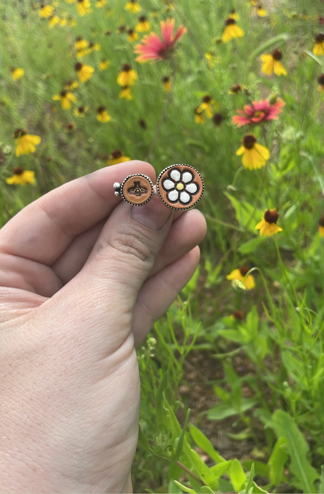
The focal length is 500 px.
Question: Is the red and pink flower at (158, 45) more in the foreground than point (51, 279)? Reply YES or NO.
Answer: NO

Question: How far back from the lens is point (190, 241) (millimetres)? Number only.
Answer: 321

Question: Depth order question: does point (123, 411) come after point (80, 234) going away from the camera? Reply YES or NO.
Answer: NO

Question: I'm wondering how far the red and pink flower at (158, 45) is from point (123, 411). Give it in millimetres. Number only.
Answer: 316

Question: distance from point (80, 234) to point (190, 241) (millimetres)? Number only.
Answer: 76

